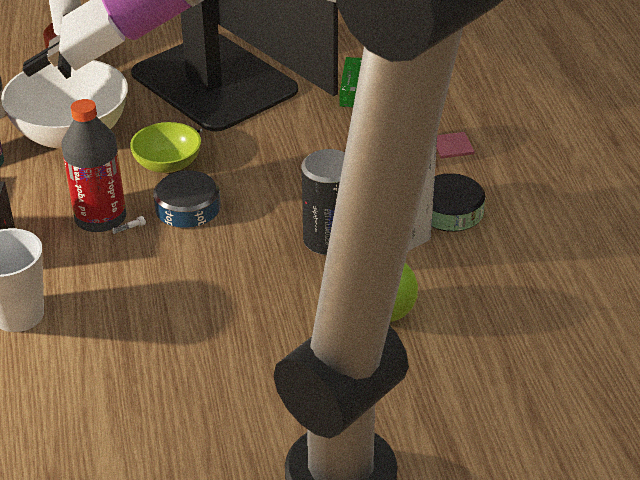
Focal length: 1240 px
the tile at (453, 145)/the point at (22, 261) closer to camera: point at (22, 261)
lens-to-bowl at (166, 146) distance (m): 1.72
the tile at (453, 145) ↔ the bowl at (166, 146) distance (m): 0.40
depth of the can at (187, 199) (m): 1.58
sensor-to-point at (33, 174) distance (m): 1.68
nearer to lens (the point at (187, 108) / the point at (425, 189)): point at (425, 189)
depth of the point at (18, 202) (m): 1.64
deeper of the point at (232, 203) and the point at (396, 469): point at (232, 203)
